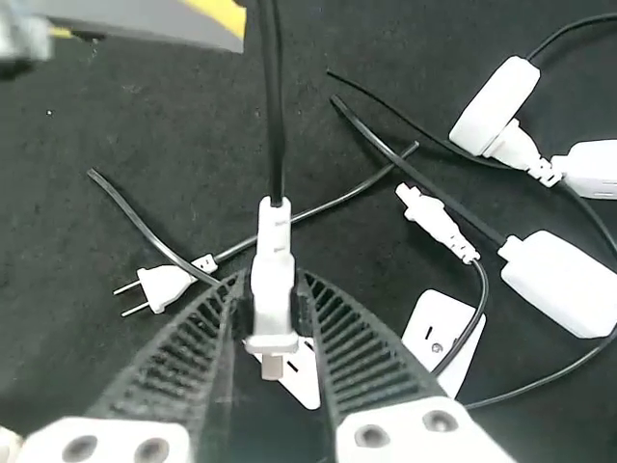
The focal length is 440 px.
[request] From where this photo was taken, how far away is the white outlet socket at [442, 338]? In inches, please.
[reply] Roughly 7.8 in.
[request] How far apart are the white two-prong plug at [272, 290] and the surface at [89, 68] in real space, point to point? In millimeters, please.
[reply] About 241 mm.
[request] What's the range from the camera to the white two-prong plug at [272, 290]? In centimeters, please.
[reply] Roughly 12.9 cm.
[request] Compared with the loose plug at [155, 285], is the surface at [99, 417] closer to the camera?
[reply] Yes
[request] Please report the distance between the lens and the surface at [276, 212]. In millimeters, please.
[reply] 135 mm, roughly.
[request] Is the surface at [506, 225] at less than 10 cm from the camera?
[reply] No
